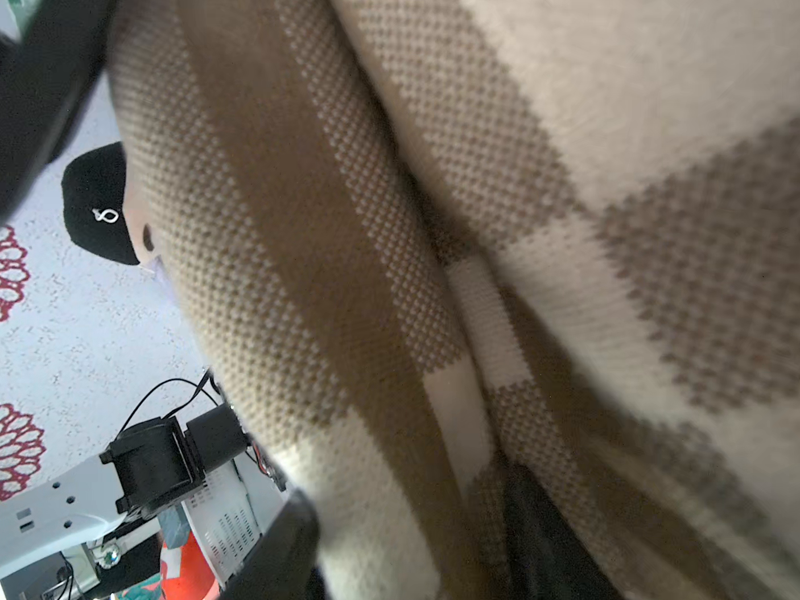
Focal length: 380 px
Distance from the fingertips to the black cap at (93, 181): 441mm.
